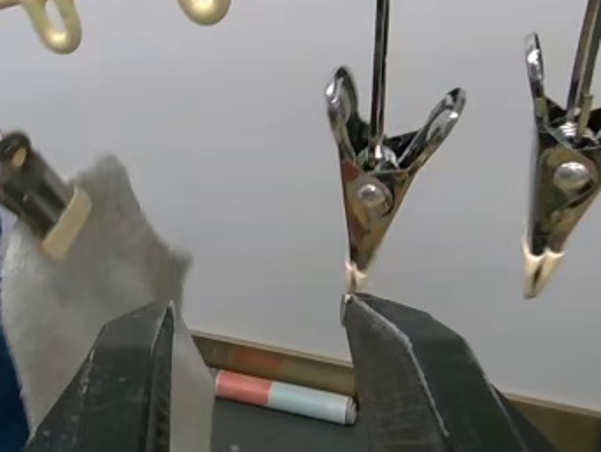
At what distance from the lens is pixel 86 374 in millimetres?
75

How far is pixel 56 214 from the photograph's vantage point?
195 millimetres

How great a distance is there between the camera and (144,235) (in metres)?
0.230

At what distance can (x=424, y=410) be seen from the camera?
7.4 centimetres
